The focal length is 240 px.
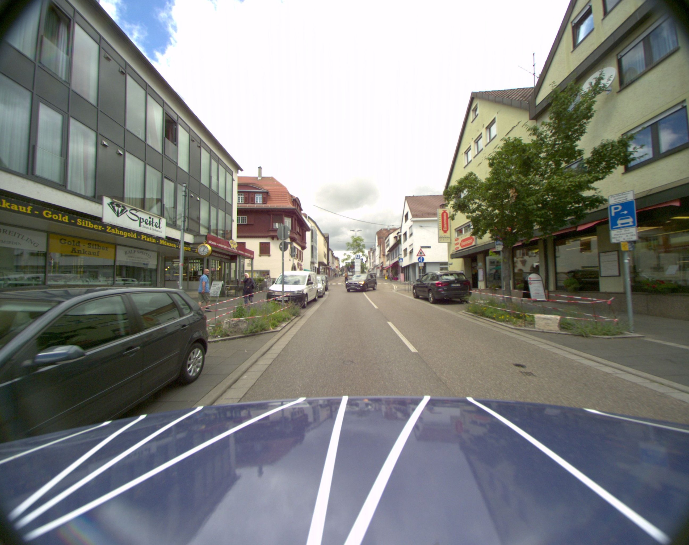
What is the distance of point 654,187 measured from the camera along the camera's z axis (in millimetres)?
7107

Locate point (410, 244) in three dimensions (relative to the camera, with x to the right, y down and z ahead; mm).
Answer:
(9507, -4430, 35400)

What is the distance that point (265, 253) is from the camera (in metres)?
29.4

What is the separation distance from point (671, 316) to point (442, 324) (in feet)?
19.6

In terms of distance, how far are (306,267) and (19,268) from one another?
36.3m

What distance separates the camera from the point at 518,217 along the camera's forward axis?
6.20m

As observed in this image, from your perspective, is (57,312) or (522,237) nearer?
(57,312)

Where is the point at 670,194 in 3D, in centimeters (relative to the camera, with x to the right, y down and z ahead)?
(806, -199, 601)

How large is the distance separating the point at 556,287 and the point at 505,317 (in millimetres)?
4935

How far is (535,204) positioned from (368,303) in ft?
30.8

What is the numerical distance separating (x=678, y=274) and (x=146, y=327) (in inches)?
505

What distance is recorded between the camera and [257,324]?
6698mm

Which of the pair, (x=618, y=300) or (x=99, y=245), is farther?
(x=99, y=245)

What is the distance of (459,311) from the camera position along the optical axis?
36.2 feet

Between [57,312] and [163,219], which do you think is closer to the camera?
[57,312]

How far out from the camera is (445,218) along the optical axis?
69.7 ft

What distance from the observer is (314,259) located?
4597 cm

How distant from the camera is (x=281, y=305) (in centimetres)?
911

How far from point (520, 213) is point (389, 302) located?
9.28 metres

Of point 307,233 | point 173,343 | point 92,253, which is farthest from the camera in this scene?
point 307,233

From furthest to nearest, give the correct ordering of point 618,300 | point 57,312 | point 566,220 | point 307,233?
point 307,233
point 618,300
point 566,220
point 57,312

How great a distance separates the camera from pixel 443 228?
69.6 feet

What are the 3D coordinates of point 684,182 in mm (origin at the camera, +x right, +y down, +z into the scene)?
(9064, -2477, 6474)
